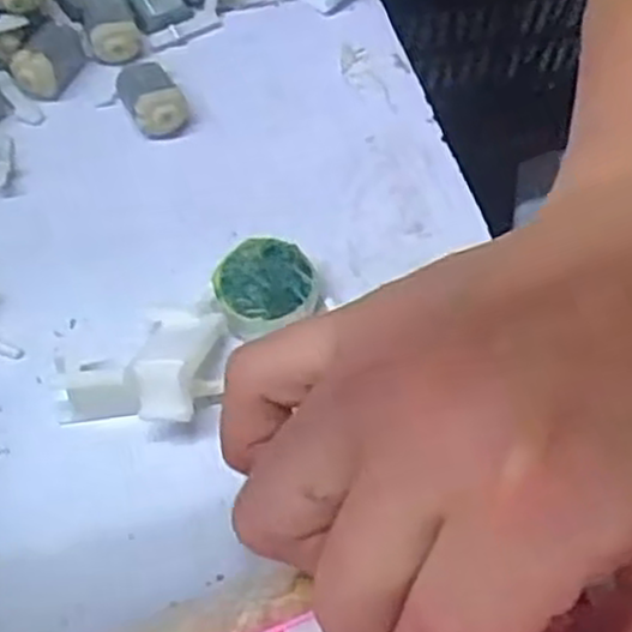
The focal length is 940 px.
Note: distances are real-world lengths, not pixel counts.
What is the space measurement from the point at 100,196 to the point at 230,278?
70 millimetres

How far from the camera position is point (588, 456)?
149mm

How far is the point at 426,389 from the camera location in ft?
0.544

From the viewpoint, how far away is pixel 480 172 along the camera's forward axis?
44.43 inches

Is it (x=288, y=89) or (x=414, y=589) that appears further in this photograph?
(x=288, y=89)

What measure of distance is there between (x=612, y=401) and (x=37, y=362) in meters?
0.196

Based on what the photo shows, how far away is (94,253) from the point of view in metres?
0.325

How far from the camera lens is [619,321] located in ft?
0.541

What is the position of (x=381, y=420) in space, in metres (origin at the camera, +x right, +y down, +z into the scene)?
(0.012, 0.019, 0.173)

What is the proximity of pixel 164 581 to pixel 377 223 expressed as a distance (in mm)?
145

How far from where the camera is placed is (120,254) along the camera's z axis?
0.326 meters

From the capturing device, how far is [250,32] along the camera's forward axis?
391mm

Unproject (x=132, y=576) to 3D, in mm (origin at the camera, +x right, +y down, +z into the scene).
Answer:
(-50, 71, 261)

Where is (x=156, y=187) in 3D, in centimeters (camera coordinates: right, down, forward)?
(-5.8, -4.7, 34.2)

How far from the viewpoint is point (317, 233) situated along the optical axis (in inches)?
13.11

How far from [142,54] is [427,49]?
0.650 metres

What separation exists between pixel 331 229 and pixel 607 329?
18.0cm

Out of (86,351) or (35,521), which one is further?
(86,351)

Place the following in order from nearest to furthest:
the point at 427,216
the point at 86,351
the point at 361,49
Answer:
1. the point at 86,351
2. the point at 427,216
3. the point at 361,49

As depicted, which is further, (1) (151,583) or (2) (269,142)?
(2) (269,142)

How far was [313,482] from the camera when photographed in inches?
7.21

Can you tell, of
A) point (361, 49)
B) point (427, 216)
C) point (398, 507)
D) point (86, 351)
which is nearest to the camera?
point (398, 507)
